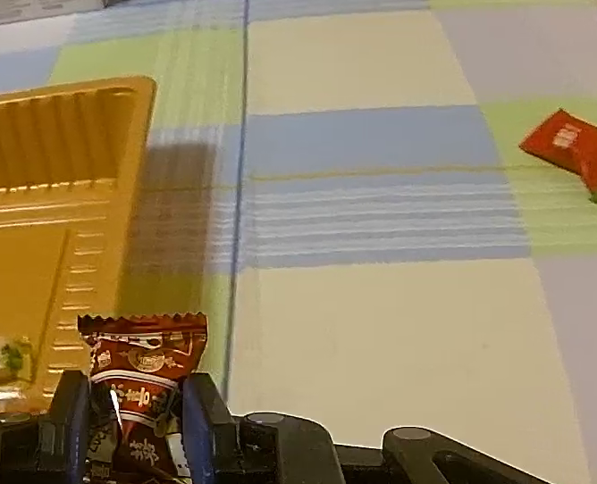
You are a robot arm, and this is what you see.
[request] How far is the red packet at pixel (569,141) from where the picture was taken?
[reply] 399 mm
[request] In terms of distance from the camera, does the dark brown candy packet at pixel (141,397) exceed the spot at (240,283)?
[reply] no
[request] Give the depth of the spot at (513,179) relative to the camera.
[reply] 415 mm
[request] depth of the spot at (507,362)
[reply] 325 mm
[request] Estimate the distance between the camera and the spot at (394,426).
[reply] 307 mm
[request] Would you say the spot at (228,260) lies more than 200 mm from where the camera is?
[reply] yes
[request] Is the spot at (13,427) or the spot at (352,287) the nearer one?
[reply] the spot at (13,427)
